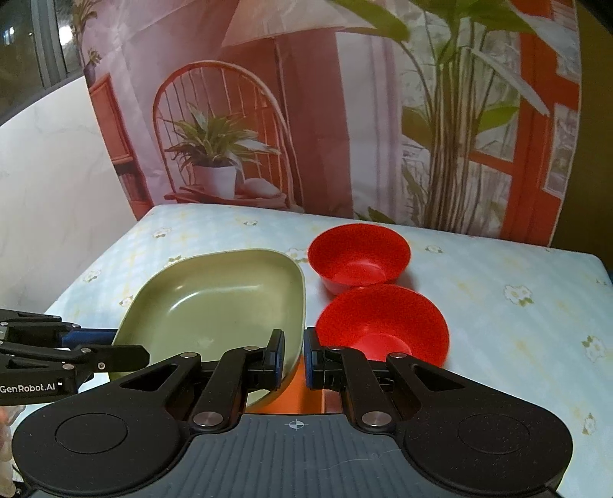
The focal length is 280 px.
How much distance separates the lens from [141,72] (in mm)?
527

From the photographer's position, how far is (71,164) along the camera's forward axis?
0.818 metres

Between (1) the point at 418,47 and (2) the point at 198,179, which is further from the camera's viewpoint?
(2) the point at 198,179

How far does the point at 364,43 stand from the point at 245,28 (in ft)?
0.713

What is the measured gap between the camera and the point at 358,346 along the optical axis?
0.274 metres

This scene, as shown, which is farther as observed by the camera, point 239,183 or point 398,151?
point 239,183

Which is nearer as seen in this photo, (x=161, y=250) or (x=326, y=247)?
(x=326, y=247)

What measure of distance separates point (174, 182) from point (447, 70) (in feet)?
2.370

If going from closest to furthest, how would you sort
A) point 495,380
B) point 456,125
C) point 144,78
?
point 495,380 → point 456,125 → point 144,78

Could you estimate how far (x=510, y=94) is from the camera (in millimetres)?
264

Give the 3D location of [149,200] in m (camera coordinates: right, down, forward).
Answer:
(-0.480, -0.227, 0.856)

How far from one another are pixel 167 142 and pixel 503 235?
2.592ft

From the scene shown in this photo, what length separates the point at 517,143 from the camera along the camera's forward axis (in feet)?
0.994

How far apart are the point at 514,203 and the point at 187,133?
0.700m

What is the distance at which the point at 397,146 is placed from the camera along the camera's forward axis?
1.382 ft

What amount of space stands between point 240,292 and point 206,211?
0.423 m

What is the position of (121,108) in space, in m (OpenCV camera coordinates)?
(-0.506, -0.470, 0.636)

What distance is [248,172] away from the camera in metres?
0.603

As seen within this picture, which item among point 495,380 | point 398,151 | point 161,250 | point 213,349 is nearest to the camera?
point 213,349

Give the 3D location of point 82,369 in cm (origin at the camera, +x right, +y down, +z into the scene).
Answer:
(-12.7, 6.0, 13.0)

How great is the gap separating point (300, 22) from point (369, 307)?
0.445 m

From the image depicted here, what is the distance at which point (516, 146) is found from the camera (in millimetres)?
306

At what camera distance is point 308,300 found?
0.344 metres
